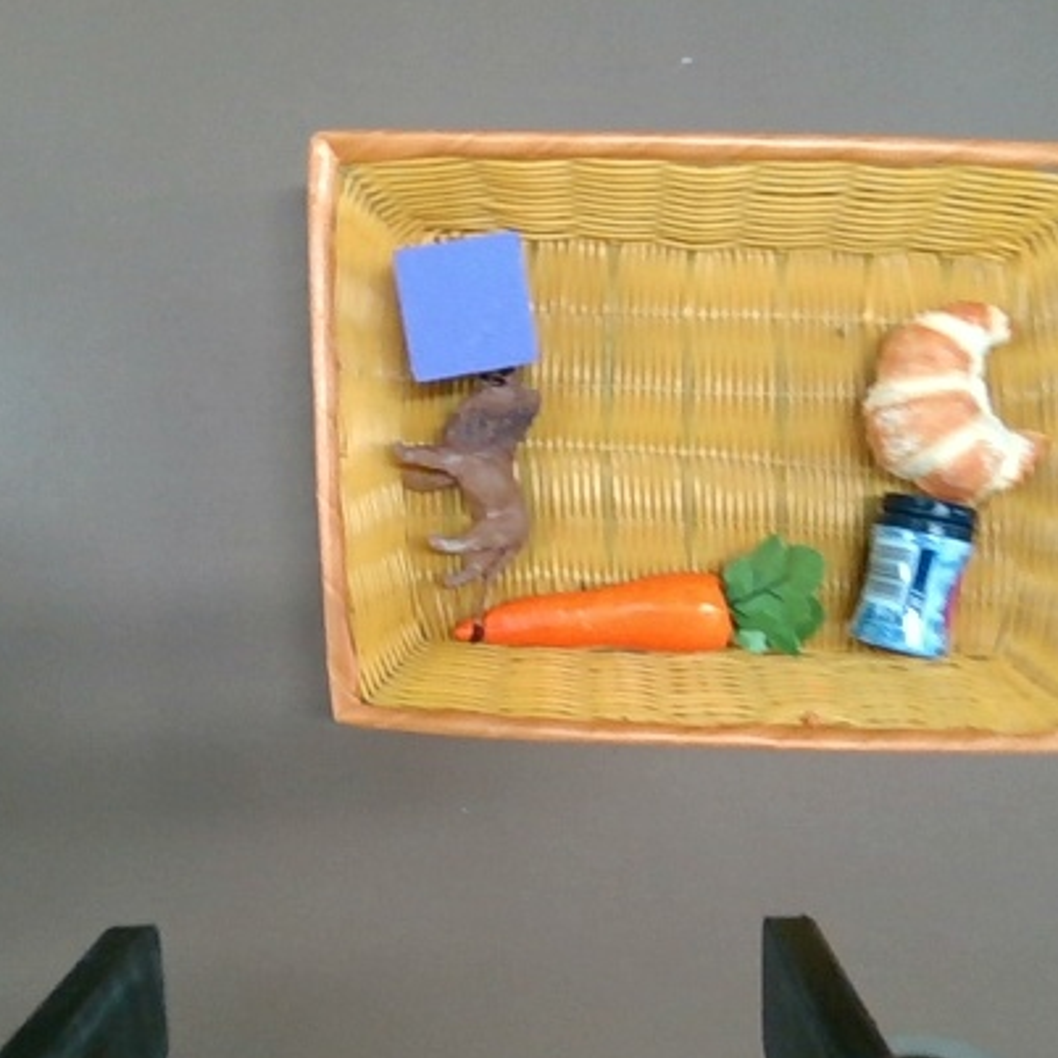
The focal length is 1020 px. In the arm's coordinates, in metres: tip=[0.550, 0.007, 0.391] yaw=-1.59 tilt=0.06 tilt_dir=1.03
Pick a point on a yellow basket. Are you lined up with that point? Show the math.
Yellow basket: at (719, 277)
Going straight down, the gripper lands at: (544, 618)
Gap right in the picture ≈ 0.094 m
Gap up in the picture ≈ 0.175 m
Picture right, in the arm's axes = (cos(yaw), sin(yaw)) = (cos(-1.59), sin(-1.59)) = (-0.019, -1.000)
Picture up, in the arm's axes = (-sin(yaw), cos(yaw)) = (1.000, -0.019)
Move = gap right * picture right + gap up * picture up = 0.094 * (-0.019, -1.000) + 0.175 * (1.000, -0.019) = (0.173, -0.097) m
Goal = tip + move = (0.550, 0.007) + (0.173, -0.097) = (0.723, -0.090) m
Distance to move = sqrt(0.173^2 + (-0.097)^2) = 0.198 m
Lined up (within 0.02 m)? 0.198 >= 0.02, so no
